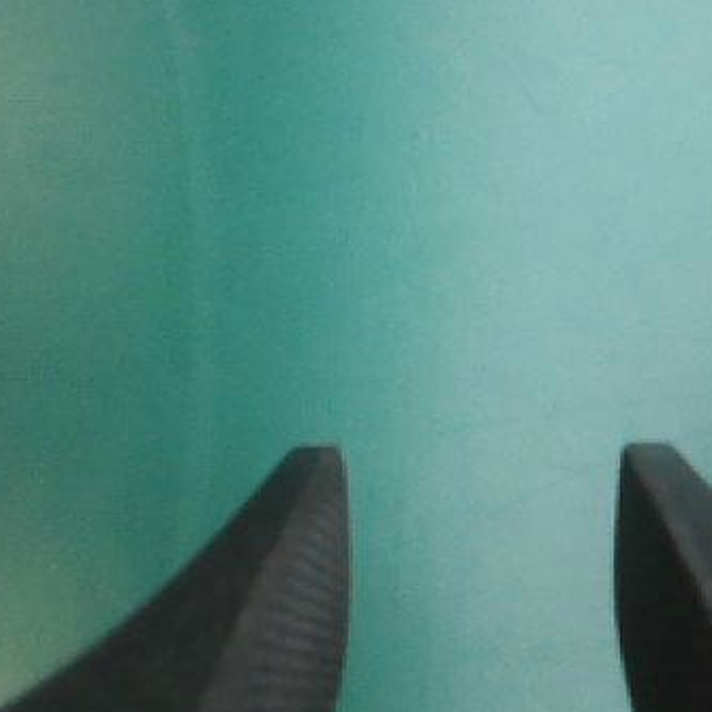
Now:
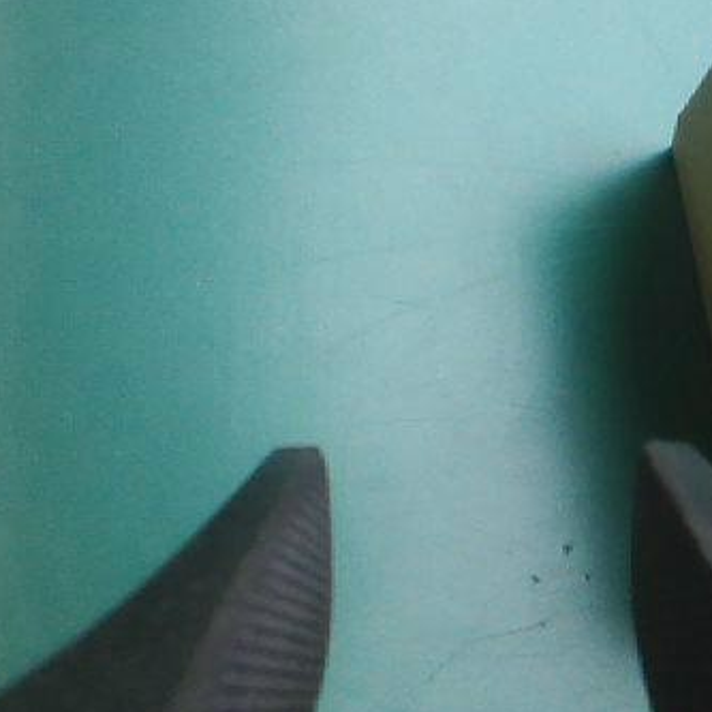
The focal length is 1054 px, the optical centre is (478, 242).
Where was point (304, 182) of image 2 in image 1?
[476, 348]
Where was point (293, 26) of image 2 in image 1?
[471, 201]
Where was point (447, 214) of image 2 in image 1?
[611, 384]
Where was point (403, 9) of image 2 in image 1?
[572, 186]
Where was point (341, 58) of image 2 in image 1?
[513, 232]
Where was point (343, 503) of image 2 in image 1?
[504, 672]
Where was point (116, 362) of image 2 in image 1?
hidden
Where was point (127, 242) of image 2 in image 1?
[312, 401]
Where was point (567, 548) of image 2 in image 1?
out of view
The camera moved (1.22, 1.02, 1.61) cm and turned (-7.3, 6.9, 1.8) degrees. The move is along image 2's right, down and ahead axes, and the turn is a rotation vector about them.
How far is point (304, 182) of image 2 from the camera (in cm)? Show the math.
In image 1: (476, 348)
Lens distortion: small
Without the rotation = (476, 348) rotated by (7.3, -6.9, -1.8) degrees = (350, 216)
Shift in x = 350 − 304 = 46 px
Pixels from centre = 350 − 478 = -128 px
Depth = (focal length × move right − pixels from centre × move ahead) / shift = (1054 × 1.22 − (-128) × 1.61) / 46 = (1285.88 − (-206.08)) / 46 = 1491.96 / 46 = 32.4 cm
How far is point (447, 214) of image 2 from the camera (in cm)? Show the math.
In image 1: (611, 384)
Lens distortion: small
Without the rotation = (611, 384) rotated by (7.3, -6.9, -1.8) degrees = (485, 246)
Shift in x = 485 − 447 = 38 px
Pixels from centre = 485 − 478 = 7 px
Depth = (focal length × move right − pixels from centre × move ahead) / shift = (1054 × 1.22 − 7 × 1.61) / 38 = (1285.88 − 11.27) / 38 = 1274.61 / 38 = 33.5 cm
